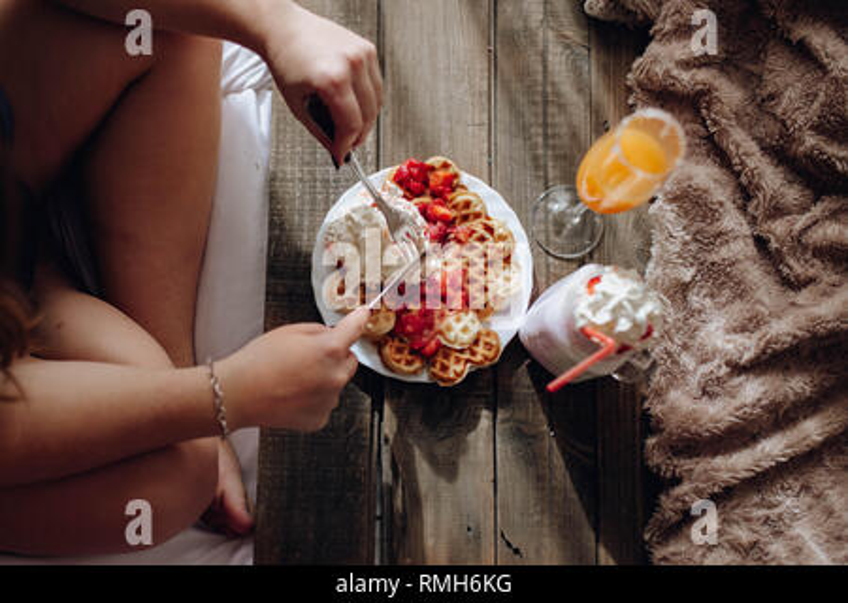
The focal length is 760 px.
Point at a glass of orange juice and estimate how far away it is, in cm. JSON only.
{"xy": [609, 181], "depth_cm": 75.1}
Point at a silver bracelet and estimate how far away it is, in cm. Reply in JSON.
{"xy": [217, 400], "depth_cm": 68.1}
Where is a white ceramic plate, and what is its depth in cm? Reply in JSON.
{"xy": [494, 323], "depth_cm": 79.4}
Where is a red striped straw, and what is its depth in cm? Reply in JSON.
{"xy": [588, 360], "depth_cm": 64.8}
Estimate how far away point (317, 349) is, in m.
0.69
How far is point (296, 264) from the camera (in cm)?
81.1
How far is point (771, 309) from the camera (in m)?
0.78
